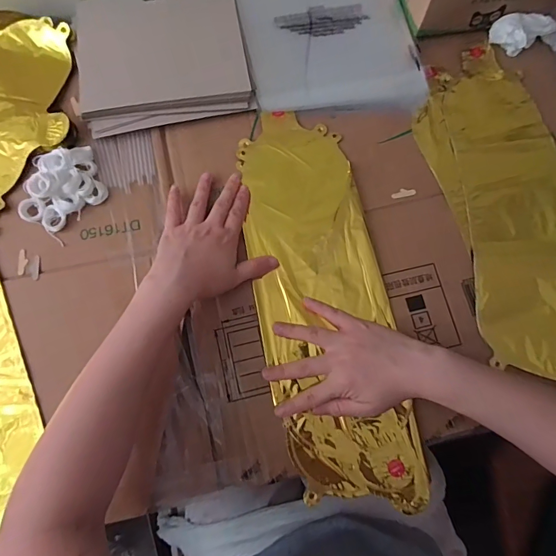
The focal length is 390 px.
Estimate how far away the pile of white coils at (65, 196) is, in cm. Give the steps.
Endpoints: (91, 147), (22, 220)
Actual size ~ 10.7 cm
Size in pixels = sqrt((91 - 22)**2 + (220 - 147)**2) = 100 px
Distance = focal length * actual size / size in pixels = 390 * 10.7 / 100 = 41.7 cm
